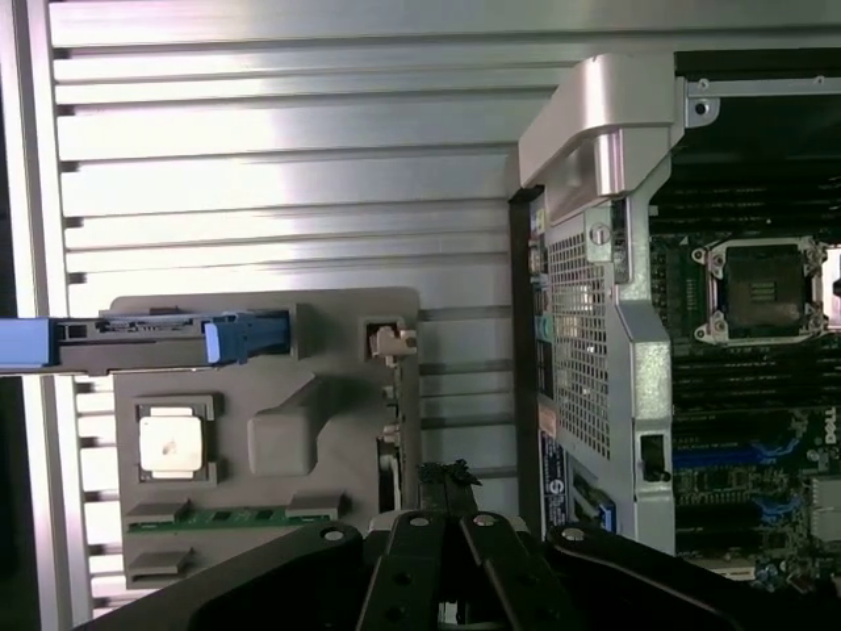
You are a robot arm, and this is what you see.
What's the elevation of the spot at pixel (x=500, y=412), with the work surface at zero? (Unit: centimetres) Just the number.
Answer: 0.0
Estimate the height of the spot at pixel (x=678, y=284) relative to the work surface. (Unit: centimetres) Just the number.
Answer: 1.5
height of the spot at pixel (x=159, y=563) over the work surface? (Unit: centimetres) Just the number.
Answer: 2.4
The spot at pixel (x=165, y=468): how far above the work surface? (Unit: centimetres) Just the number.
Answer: 2.2
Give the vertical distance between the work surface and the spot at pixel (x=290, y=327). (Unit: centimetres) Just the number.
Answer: 4.2
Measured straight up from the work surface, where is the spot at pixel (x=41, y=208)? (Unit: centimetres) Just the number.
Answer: 0.0
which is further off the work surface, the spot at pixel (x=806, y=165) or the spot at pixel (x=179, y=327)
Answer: spot at pixel (x=179, y=327)
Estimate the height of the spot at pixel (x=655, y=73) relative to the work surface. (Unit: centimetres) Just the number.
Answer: 16.5
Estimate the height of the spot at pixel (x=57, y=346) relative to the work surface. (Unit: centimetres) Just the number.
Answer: 15.8
